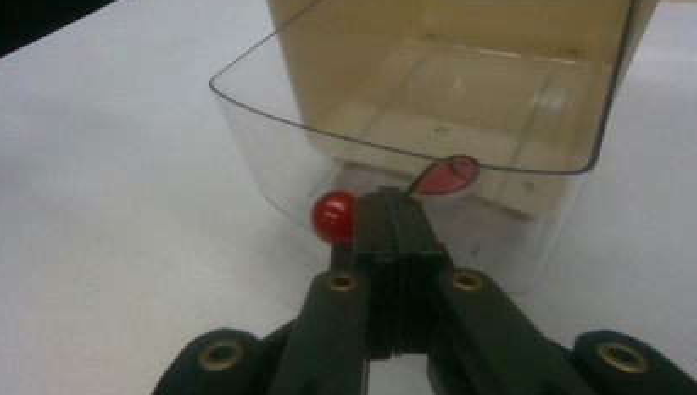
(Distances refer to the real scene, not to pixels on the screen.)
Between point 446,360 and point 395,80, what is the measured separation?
0.186 m

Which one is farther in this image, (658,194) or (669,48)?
(669,48)

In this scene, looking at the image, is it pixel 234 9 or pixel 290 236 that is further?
pixel 234 9

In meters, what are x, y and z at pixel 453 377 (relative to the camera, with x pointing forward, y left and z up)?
(0.064, -0.018, -0.031)

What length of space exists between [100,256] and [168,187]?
2.02 inches

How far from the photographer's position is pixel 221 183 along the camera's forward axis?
21.3 cm

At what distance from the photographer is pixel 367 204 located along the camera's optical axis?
9.8 cm

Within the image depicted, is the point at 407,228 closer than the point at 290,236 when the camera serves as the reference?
Yes

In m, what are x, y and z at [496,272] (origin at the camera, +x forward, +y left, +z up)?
(0.140, -0.056, -0.028)

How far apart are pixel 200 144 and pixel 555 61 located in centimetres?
22.8

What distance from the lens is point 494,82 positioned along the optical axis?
0.215m

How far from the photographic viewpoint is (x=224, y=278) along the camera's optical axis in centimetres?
17.0

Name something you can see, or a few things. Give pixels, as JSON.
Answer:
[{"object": "bottom drawer", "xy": [399, 153]}]

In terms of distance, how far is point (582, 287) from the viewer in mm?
145

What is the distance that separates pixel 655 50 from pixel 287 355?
311 mm

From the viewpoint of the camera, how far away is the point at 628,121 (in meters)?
0.203

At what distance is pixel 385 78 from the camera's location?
22.4cm

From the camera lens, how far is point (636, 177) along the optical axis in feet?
0.581
